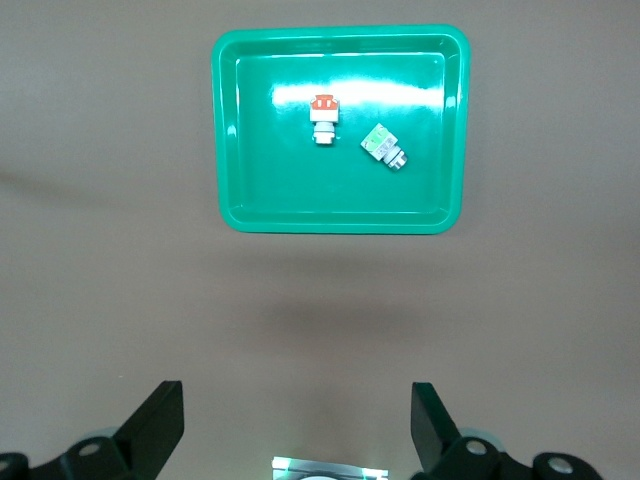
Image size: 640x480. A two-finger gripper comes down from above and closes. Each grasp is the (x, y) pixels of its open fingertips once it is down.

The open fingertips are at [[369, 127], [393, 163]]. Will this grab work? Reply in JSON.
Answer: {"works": false, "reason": "finger_hits_object"}

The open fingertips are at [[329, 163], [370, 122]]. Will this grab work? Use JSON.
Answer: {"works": false, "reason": "slips"}

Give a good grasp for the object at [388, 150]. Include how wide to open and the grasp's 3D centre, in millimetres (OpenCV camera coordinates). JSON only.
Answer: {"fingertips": [[370, 164], [400, 133]], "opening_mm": 58, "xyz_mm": [85, -130, 529]}

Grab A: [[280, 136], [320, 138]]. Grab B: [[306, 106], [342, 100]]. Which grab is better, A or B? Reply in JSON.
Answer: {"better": "B", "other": "finger_hits_object"}

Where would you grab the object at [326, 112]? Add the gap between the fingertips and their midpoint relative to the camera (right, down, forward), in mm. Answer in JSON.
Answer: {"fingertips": [[305, 120], [345, 119]], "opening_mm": 56, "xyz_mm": [3, -169, 528]}

